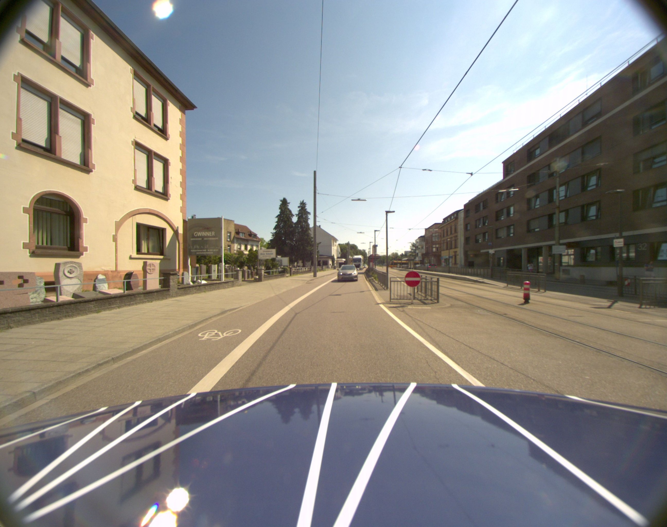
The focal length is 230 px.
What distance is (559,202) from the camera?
71.5ft

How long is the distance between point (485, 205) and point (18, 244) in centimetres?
5264

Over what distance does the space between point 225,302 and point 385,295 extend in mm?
7382

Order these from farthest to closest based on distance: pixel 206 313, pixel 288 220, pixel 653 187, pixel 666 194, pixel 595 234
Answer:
pixel 288 220, pixel 595 234, pixel 653 187, pixel 666 194, pixel 206 313

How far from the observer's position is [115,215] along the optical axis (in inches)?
398

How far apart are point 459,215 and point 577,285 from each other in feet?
131

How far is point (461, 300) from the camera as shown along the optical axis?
10645mm

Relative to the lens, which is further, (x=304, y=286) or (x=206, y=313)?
(x=304, y=286)

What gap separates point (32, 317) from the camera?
17.3ft

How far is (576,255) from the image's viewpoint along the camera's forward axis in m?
23.7

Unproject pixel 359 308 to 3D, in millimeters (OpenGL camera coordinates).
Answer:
(902, -1535, -8463)

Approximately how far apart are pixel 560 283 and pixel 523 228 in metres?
15.2

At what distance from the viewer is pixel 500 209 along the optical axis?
37.4 meters

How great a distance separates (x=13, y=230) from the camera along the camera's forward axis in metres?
7.55

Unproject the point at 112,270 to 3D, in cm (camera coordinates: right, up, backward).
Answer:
(-953, -17, -1003)

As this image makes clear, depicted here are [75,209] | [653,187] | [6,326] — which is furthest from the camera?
[653,187]

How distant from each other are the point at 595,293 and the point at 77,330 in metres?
20.8

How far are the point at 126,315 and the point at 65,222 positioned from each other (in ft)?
14.8

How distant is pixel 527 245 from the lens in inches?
1211

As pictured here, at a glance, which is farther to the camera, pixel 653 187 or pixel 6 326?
pixel 653 187

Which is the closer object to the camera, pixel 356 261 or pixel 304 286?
pixel 304 286

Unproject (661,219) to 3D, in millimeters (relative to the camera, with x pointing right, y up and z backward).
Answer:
(23245, 3292, -16652)

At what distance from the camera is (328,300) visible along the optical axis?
10745mm
